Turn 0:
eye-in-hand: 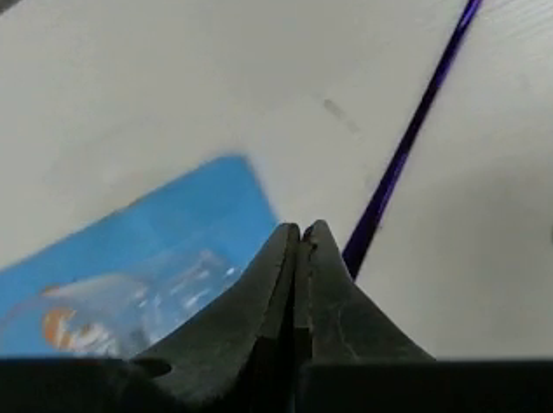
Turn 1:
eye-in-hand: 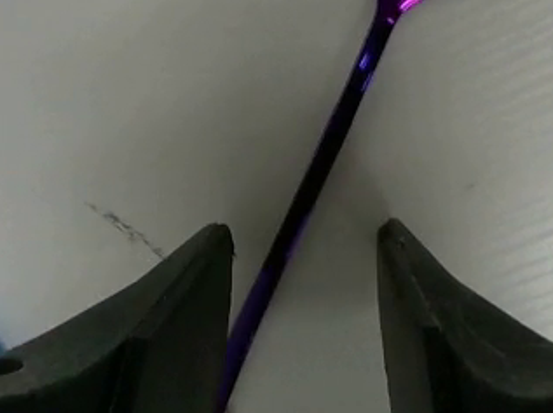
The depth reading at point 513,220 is 6 inches.
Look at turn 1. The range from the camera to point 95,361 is 3 inches.
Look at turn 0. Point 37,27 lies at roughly 14 inches from the camera.
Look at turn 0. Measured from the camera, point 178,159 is 13 inches away.
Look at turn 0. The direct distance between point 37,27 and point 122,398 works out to 14 inches.
